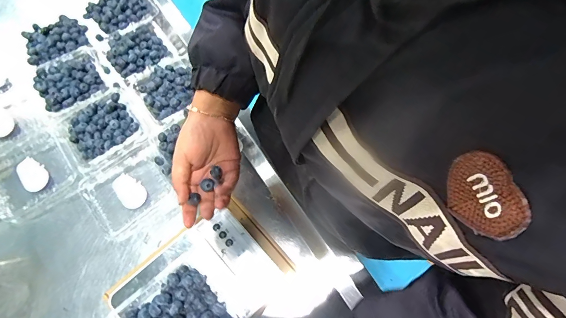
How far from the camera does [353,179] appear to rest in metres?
0.209

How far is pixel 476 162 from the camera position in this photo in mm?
155

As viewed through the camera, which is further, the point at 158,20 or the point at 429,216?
the point at 158,20

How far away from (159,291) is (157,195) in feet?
0.591

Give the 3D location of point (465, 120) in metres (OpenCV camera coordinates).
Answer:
(0.081, -0.017, 0.142)

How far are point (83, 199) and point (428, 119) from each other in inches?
21.68

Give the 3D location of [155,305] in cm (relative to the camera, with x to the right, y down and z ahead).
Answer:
(-14.8, 16.9, 37.7)

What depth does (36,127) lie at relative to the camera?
56.4cm

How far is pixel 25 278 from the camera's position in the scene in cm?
48.7

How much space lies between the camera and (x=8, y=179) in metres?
0.538

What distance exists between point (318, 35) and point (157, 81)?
1.533 ft

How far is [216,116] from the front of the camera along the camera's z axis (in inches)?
15.00

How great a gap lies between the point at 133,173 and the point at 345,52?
47.7cm

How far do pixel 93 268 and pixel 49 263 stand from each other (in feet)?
0.215

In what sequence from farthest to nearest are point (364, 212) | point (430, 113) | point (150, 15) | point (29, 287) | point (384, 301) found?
1. point (150, 15)
2. point (29, 287)
3. point (384, 301)
4. point (364, 212)
5. point (430, 113)

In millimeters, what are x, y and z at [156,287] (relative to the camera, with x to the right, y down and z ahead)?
(-153, 155, 395)

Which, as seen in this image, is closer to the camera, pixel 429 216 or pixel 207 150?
pixel 429 216

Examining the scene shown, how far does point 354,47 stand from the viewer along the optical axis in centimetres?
16.1

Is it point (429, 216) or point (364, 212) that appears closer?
point (429, 216)

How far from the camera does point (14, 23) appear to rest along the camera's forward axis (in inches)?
37.21

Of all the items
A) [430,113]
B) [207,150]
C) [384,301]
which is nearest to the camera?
[430,113]

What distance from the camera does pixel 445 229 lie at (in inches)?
7.00

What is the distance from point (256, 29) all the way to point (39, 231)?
0.506 m
